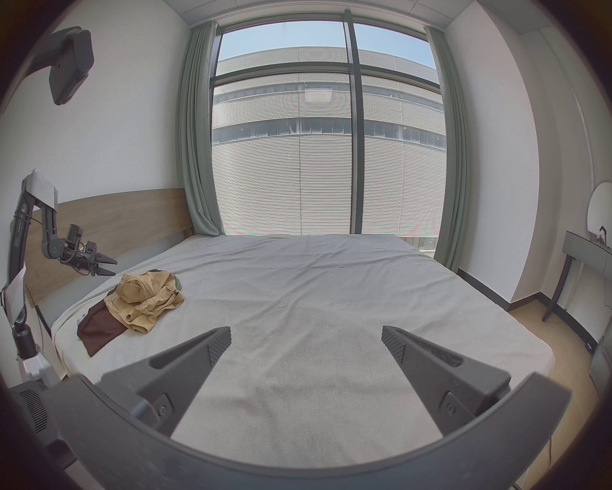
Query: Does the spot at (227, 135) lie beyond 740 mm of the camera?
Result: yep
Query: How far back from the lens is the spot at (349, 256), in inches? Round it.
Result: approximately 37 in
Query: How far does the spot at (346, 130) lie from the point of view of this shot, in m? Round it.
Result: approximately 1.32 m
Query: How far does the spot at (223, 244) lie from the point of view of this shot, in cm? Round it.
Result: approximately 120 cm
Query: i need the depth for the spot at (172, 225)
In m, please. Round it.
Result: approximately 1.19 m
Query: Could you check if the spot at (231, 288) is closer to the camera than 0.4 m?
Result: nope
